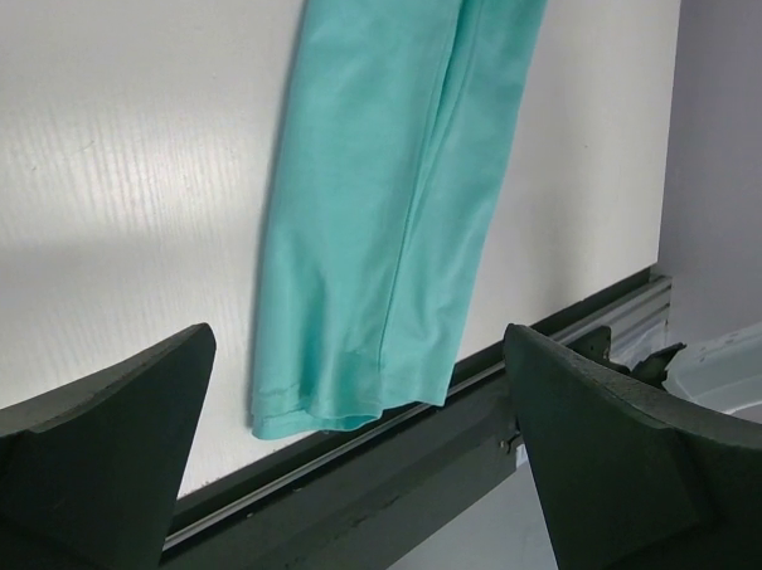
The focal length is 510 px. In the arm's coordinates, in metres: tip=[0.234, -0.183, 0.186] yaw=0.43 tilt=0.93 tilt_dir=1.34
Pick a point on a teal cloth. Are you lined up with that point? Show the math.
Teal cloth: pixel (413, 59)
Where the gripper would land if lowered straight down: (150, 265)
Gap right in the picture ≈ 0.191 m
Gap up in the picture ≈ 0.130 m
Picture right, in the arm's axes = (cos(yaw), sin(yaw)) = (cos(0.43), sin(0.43)) = (0.909, 0.417)
Picture up, in the arm's axes = (-sin(yaw), cos(yaw)) = (-0.417, 0.909)
Move = gap right × picture right + gap up × picture up = 0.191 × (0.909, 0.417) + 0.130 × (-0.417, 0.909) = (0.119, 0.198) m
New position = tip + move = (0.234, -0.183) + (0.119, 0.198) = (0.353, 0.015) m
Length of the move = √(0.119² + 0.198²) = 0.231 m
Lined up (within 0.02 m)? 0.231 ≥ 0.02, so no
